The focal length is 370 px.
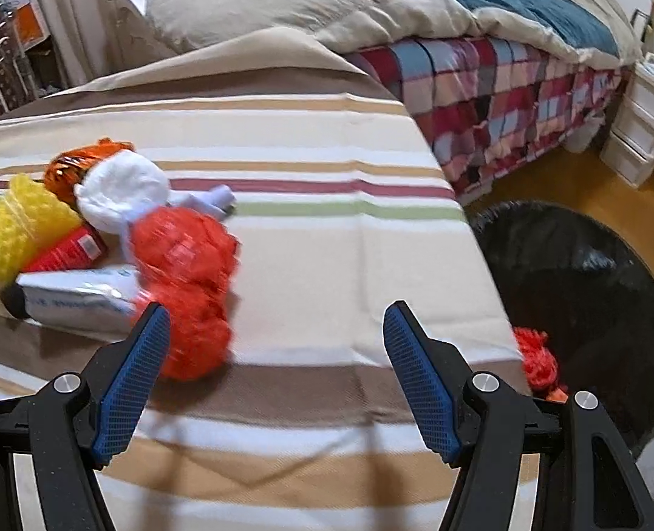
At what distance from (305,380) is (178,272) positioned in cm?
7.0

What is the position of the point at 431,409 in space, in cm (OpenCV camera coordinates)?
(2.6, 3.5, 8.3)

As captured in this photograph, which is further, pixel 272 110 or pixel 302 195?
pixel 272 110

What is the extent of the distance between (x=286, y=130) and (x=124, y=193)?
0.14 meters

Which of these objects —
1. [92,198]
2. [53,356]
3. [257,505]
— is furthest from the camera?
[92,198]

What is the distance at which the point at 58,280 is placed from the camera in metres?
0.14

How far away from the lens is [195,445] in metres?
0.14

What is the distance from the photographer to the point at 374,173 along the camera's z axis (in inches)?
9.64

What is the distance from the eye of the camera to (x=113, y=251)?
190 millimetres

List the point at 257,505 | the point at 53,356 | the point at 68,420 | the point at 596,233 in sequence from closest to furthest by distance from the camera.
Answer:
the point at 68,420
the point at 257,505
the point at 53,356
the point at 596,233

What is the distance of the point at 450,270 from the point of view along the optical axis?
19.7cm

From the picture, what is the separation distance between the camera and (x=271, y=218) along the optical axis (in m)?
0.21

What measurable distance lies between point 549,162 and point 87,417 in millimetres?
1673

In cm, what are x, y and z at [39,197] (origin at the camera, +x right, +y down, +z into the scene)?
(-15.8, -3.3, 16.0)

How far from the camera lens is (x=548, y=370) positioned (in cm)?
32.9

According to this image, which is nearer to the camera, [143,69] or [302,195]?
[302,195]

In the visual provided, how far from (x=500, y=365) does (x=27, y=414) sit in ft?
0.59

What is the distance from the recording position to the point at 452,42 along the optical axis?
50.8 cm

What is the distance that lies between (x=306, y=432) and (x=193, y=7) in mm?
563

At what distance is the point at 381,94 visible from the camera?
0.32 meters

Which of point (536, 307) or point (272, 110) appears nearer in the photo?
point (272, 110)

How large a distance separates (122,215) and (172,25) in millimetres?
451

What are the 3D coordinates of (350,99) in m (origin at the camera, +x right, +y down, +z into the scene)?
(0.023, -0.145, 0.308)
